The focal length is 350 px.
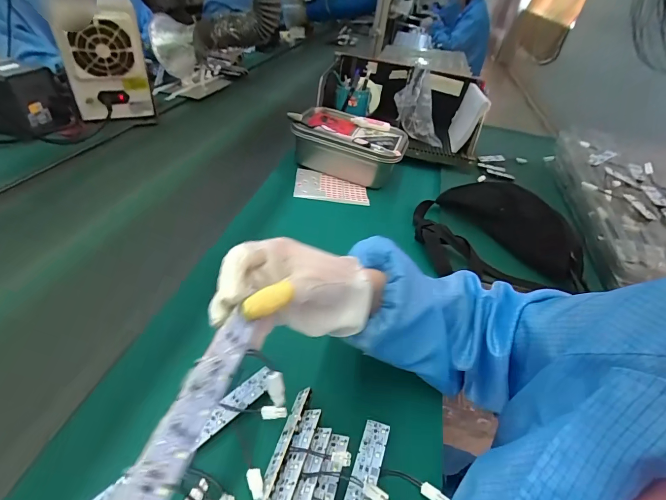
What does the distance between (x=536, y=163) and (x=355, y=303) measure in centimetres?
93.5

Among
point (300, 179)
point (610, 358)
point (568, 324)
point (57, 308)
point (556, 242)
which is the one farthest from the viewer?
point (300, 179)

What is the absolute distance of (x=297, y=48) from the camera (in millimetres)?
1694

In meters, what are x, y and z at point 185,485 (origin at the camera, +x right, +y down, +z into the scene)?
(-0.128, 0.205, 0.302)

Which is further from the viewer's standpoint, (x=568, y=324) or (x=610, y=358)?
(x=568, y=324)

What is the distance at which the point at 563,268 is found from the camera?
564 millimetres

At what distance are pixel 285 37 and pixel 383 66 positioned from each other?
1.059m

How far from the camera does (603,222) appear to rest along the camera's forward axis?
0.628 meters

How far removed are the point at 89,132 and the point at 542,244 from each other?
0.959 m

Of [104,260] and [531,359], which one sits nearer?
[531,359]

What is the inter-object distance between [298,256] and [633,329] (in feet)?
0.828

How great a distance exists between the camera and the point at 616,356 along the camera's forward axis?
25.1cm

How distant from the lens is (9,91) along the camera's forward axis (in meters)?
0.693

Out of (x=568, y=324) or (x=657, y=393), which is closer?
(x=657, y=393)

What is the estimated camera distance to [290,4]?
1956 mm

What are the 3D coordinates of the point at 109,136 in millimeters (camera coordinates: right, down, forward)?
(-500, -252, 775)

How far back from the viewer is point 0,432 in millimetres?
404

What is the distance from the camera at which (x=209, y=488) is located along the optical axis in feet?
1.003

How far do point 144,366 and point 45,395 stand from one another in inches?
4.72

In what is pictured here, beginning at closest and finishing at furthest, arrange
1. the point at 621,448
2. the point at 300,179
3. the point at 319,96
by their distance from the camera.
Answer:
the point at 621,448 → the point at 300,179 → the point at 319,96

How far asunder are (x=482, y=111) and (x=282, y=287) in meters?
0.791

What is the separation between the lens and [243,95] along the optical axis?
1.163 metres

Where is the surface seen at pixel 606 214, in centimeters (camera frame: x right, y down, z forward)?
(50.8, -6.6, 64.5)
